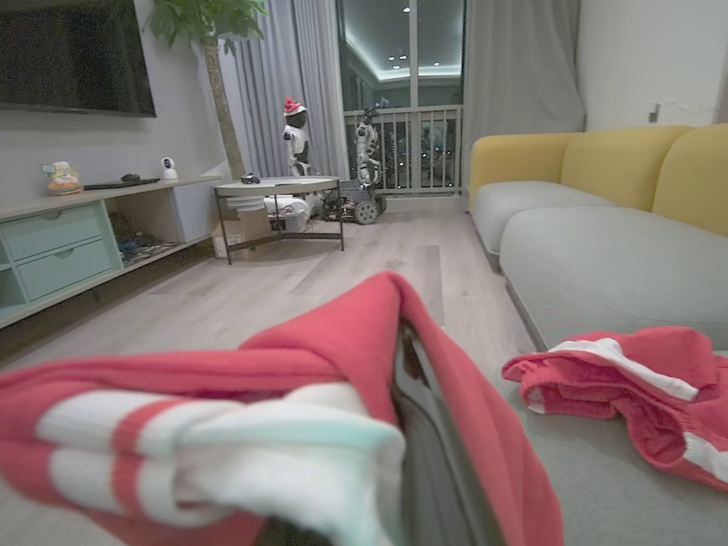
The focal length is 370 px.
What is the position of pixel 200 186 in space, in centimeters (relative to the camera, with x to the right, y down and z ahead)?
(-98.2, -51.7, 232.0)

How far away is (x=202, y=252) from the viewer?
106.71 inches

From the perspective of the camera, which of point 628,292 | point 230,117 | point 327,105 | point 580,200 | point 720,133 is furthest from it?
point 327,105

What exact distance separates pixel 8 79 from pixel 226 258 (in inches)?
50.90

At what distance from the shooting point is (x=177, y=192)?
7.032 ft

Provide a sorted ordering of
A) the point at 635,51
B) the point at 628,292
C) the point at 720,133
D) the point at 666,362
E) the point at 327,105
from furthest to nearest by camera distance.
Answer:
the point at 327,105, the point at 635,51, the point at 720,133, the point at 628,292, the point at 666,362

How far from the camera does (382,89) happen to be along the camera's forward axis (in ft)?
12.761

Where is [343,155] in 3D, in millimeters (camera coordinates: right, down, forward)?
(-194, -1166, 3769)

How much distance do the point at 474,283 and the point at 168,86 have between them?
2.497m

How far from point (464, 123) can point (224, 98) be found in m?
2.084

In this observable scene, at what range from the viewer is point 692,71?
5.614 feet

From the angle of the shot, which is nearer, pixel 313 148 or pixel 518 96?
pixel 518 96

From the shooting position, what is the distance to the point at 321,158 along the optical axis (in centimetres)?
382.0

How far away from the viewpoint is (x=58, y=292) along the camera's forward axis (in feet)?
4.934

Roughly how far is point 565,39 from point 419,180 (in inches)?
69.03

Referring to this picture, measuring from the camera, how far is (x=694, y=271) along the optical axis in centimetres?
75.8

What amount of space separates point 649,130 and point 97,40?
9.416ft

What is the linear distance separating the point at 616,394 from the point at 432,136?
12.619 ft

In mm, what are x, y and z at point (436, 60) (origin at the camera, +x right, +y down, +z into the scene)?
(719, -2103, 3700)

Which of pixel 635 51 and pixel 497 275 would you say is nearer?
pixel 497 275

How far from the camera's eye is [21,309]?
1.368 m

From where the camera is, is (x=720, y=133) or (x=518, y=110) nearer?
(x=720, y=133)

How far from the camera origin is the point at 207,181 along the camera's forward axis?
2374mm
